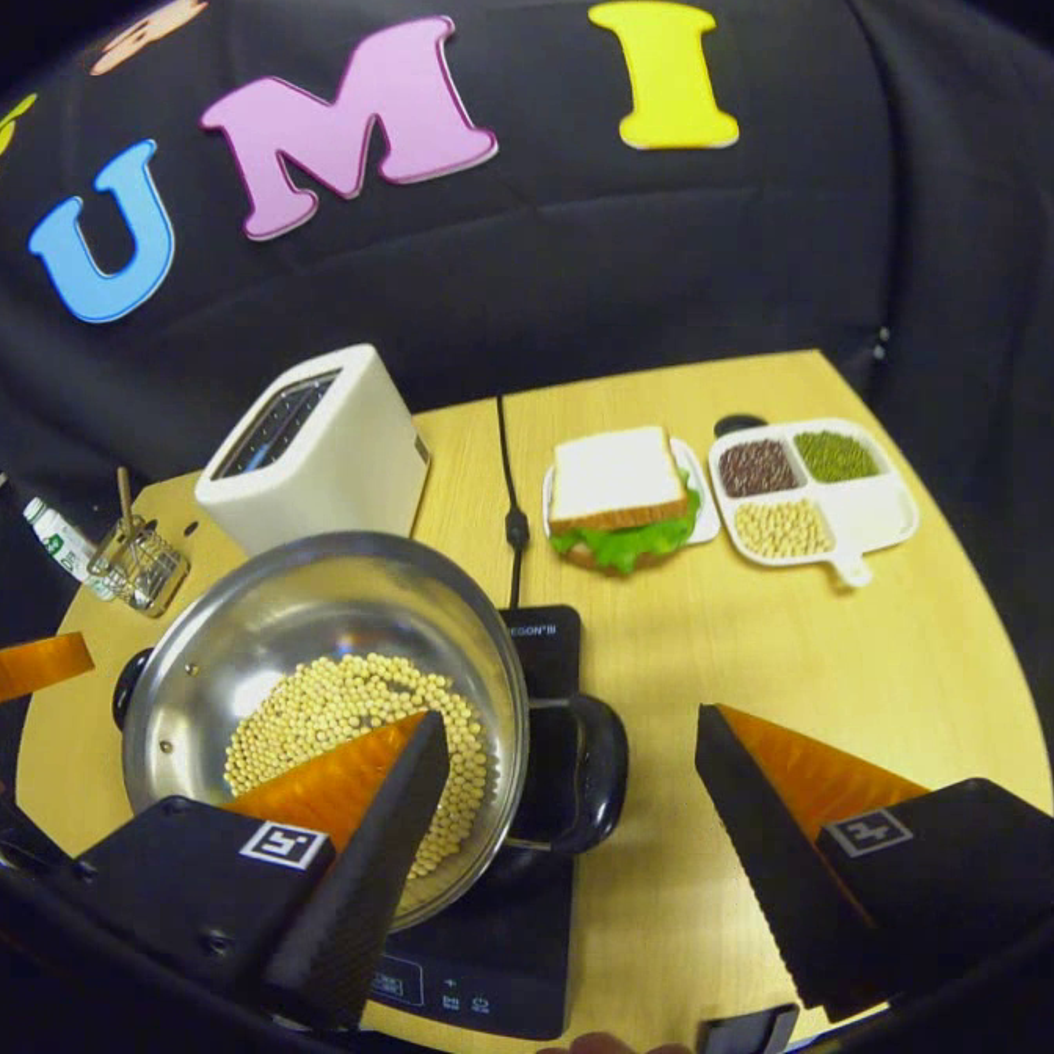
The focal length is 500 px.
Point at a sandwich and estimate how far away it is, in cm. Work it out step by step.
Location: (628, 502)
Edge pixels: (551, 500), (700, 500)
Apparent size = 700 - 551 = 149 px
Actual size ≈ 10.8 cm
Distance = focal length × actual size / apparent size = 500 × 10.8 / 149 = 36.2 cm
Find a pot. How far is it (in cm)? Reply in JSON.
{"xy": [348, 593], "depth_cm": 27.5}
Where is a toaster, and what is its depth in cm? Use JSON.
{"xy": [314, 471], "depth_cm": 32.3}
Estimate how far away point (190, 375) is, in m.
0.62
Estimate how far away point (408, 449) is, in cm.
47.2
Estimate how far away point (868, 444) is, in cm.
36.6
